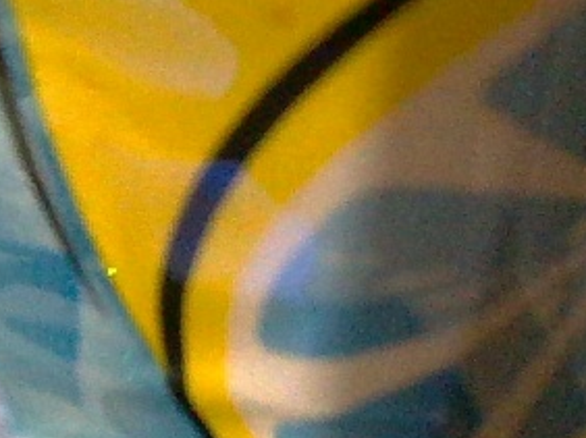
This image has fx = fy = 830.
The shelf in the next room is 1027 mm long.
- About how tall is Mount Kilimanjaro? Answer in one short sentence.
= Mount Kilimanjaro is about 5,895 metres tall.
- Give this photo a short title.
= Blurry close-up of yellow and teal shapes
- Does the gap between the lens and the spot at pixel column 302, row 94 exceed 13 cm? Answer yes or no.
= No
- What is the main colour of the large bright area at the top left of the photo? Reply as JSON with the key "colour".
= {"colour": "yellow"}
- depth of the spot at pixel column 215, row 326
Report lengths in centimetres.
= 6.1
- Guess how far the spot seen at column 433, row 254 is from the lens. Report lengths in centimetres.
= 6.0
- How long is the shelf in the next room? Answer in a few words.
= 1027 mm
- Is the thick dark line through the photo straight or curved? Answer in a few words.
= It is curved
